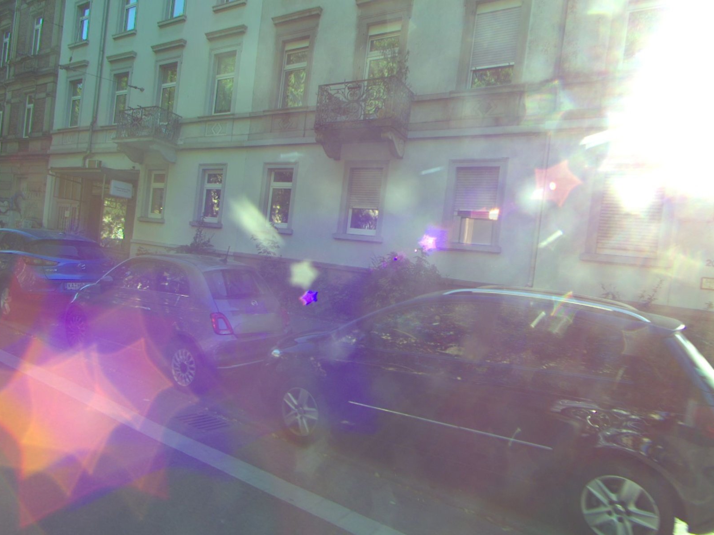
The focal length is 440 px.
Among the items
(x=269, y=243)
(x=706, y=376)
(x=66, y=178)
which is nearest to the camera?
(x=706, y=376)

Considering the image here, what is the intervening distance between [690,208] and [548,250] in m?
2.41

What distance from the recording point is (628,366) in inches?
117

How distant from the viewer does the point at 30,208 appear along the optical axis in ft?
65.8

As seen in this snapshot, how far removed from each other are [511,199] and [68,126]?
1906cm

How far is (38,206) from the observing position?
1968cm

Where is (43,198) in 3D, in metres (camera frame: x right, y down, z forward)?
(-14.04, -2.99, 19.68)

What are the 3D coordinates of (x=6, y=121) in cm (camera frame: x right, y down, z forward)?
(-1740, -698, 2186)

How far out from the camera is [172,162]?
15.2m

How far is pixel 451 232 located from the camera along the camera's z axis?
10.4 metres

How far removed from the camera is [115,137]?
1729cm

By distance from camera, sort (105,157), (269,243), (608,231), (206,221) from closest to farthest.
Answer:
(608,231) < (269,243) < (206,221) < (105,157)

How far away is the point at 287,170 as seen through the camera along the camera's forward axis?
1303 centimetres

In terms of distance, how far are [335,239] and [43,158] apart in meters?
15.7

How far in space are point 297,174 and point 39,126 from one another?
15233mm

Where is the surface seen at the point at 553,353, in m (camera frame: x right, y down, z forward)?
(1.42, 0.60, 3.19)

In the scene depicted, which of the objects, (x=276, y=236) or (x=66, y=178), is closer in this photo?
(x=276, y=236)

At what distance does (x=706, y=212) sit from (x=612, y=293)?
78.7 inches

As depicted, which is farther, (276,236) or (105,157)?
(105,157)

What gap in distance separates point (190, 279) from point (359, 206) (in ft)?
22.8

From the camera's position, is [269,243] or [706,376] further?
[269,243]

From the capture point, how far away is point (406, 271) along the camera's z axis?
379 inches

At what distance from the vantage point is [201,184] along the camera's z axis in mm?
14708
